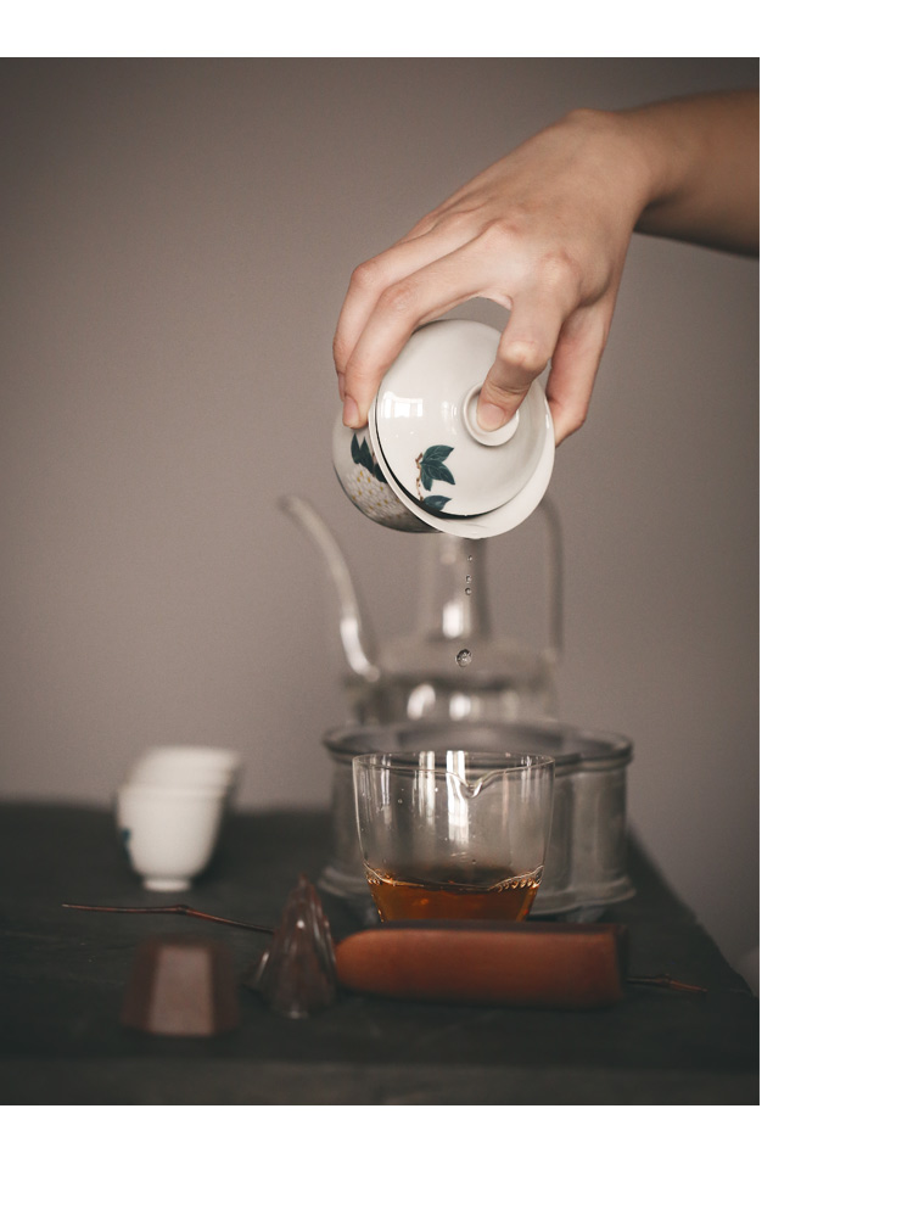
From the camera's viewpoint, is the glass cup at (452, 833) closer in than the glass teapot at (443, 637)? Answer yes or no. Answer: yes
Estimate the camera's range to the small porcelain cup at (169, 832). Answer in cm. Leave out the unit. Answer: 80.3
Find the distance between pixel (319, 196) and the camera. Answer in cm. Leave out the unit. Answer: 113.1
